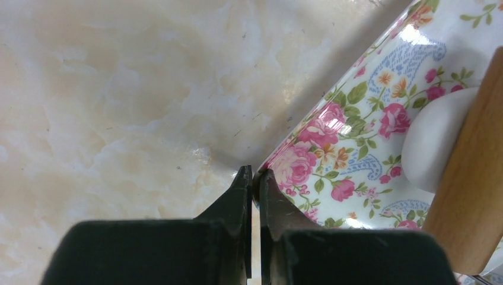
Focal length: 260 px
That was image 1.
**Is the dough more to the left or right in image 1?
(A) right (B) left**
(A)

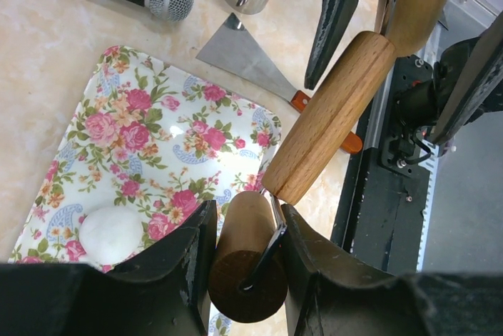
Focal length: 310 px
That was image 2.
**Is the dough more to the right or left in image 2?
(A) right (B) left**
(B)

